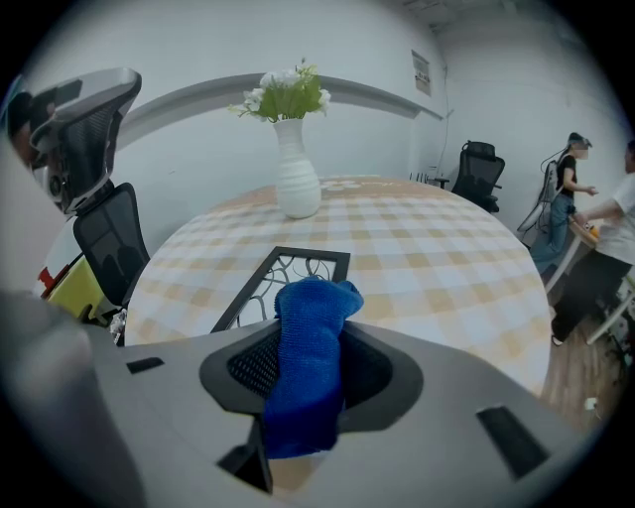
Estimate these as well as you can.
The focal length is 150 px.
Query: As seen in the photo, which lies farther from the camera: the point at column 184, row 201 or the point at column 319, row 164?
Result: The point at column 319, row 164
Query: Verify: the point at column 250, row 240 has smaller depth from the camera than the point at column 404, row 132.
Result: Yes
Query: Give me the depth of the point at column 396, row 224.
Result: 260 millimetres
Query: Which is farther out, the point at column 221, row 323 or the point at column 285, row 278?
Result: The point at column 285, row 278
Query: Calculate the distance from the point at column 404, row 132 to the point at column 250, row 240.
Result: 2138 millimetres
